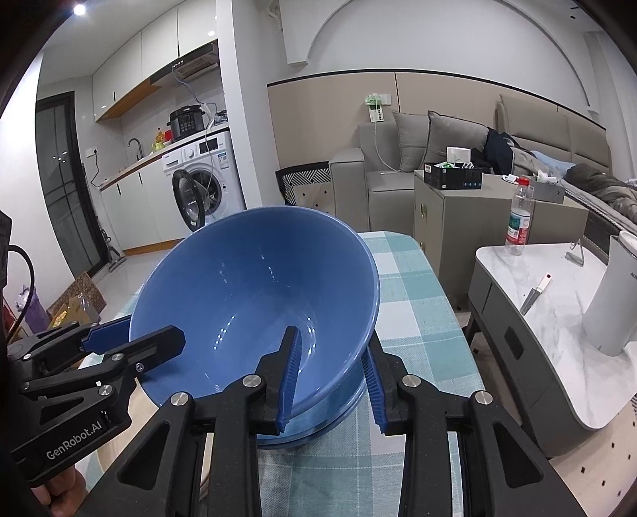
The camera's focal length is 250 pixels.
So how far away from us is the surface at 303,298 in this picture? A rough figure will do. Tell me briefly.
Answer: Close to 19 cm.
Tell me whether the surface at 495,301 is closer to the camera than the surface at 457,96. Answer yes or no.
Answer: yes
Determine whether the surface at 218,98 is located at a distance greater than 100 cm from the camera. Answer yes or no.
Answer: yes
